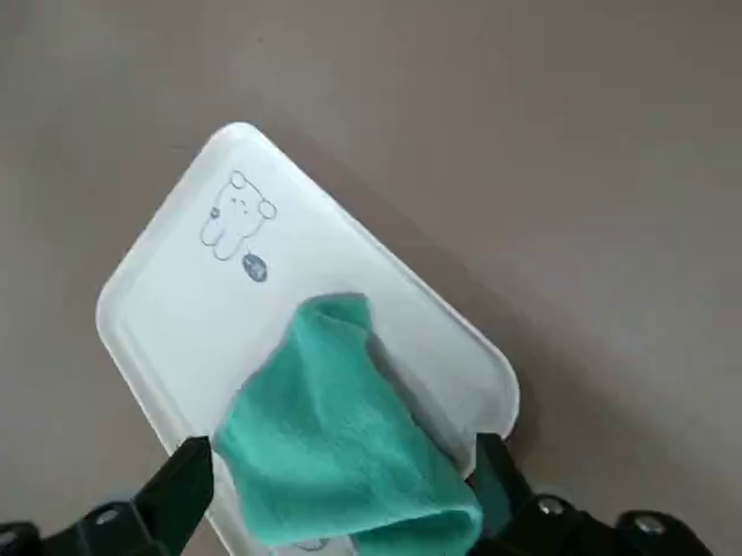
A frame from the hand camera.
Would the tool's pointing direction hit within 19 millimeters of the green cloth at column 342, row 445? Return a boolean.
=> False
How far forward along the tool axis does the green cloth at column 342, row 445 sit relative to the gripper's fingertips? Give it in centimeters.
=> The green cloth at column 342, row 445: 7.7 centimeters.
